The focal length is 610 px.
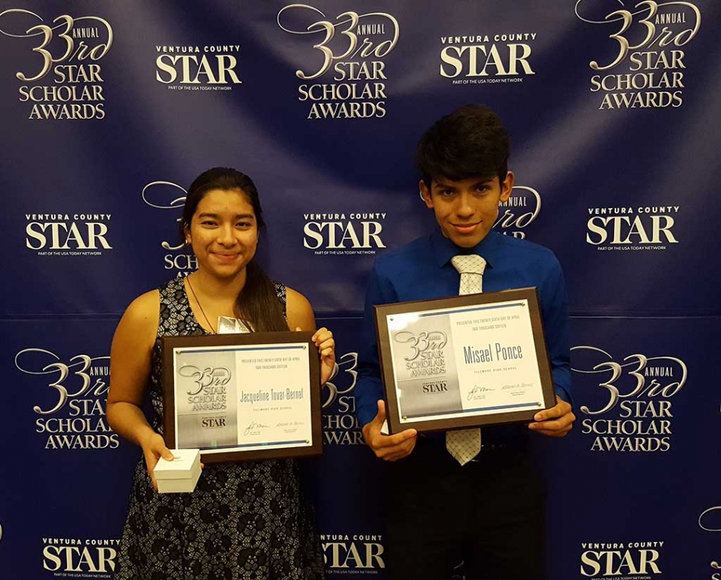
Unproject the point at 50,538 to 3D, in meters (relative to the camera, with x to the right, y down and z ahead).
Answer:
(-1.13, 0.91, 2.23)

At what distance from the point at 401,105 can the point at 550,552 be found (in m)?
1.65

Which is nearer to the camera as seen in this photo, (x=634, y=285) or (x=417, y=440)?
(x=417, y=440)

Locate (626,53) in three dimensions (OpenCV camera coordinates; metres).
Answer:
(0.86, -0.76, 1.97)

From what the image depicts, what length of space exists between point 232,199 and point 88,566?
5.04 ft

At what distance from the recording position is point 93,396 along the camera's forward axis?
2188 mm

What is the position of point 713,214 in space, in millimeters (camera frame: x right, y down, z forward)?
(1168, -249, 2020)

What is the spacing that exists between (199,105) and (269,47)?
30cm

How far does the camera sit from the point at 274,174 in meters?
2.07

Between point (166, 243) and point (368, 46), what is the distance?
0.95 meters

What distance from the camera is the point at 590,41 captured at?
1.97 meters

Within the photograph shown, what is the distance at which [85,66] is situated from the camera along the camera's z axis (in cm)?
205

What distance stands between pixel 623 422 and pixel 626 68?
3.91 feet

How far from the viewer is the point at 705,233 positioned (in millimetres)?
2031

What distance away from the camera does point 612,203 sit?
6.67 ft

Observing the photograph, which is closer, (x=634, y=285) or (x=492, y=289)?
(x=492, y=289)

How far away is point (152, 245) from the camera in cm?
211

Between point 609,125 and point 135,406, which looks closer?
point 135,406

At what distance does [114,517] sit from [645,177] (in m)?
2.21

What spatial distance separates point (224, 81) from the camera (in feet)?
6.68

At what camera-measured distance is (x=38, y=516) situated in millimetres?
2215
